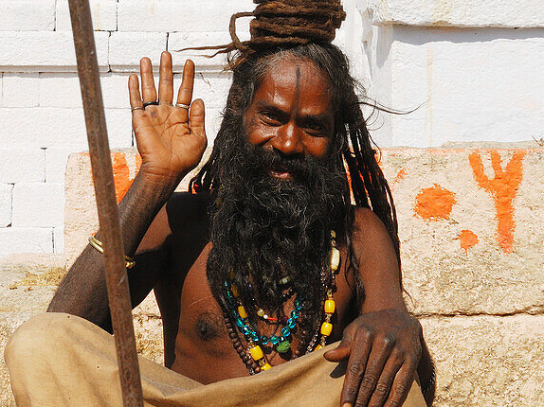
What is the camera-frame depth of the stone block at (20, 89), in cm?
743.4
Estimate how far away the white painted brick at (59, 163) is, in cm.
740.2
